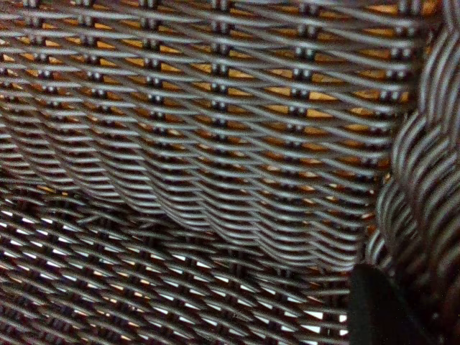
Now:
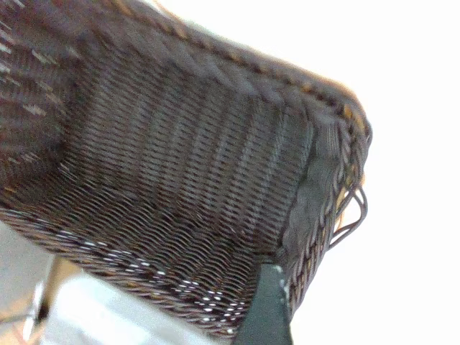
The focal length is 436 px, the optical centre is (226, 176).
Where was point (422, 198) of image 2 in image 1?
out of view
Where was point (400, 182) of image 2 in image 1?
out of view
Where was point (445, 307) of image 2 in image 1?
out of view
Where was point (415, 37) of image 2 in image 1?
out of view
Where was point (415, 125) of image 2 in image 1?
out of view
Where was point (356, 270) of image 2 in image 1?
out of view
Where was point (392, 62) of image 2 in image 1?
out of view
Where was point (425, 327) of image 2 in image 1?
out of view
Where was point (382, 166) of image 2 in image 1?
out of view
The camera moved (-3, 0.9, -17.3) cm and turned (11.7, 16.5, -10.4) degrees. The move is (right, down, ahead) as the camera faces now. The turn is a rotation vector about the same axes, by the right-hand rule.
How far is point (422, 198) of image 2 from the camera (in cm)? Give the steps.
Same point in image 1: out of view, so can't triangulate
Depth by eye ≈ 45.9 cm
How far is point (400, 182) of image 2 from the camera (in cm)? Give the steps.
Same point in image 1: out of view, so can't triangulate
Depth by eye ≈ 46.0 cm
